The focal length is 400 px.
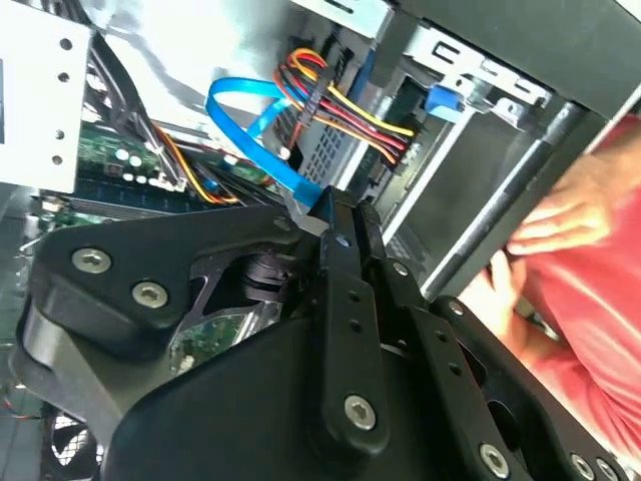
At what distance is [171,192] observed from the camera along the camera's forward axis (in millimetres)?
312

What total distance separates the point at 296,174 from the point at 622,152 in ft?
1.621

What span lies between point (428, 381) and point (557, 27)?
0.148m

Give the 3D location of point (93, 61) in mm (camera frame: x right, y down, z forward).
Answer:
(-87, -69, 152)

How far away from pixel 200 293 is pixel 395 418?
0.168 feet

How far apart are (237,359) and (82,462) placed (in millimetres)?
344

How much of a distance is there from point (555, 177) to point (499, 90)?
59 millimetres

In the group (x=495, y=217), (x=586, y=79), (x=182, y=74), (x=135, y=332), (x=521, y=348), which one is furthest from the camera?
(x=521, y=348)

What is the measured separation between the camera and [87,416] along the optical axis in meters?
0.065

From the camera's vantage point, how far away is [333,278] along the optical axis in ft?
0.306

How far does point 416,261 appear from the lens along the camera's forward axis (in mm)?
268

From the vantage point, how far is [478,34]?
14.3 cm

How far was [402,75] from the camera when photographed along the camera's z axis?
0.578 ft

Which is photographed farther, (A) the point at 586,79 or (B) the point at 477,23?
(A) the point at 586,79

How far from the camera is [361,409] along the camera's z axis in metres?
0.063

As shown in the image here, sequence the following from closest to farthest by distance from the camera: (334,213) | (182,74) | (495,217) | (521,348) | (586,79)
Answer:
1. (334,213)
2. (586,79)
3. (495,217)
4. (182,74)
5. (521,348)

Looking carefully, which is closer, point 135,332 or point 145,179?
point 135,332

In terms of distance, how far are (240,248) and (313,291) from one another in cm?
2.0

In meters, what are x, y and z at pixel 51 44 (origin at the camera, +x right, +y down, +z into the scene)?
(-0.079, -0.058, 0.116)

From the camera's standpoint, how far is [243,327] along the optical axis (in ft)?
1.148

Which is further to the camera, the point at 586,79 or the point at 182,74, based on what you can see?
the point at 182,74

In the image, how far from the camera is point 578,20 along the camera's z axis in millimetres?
151

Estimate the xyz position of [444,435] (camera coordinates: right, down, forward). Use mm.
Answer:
(22, 34, 69)
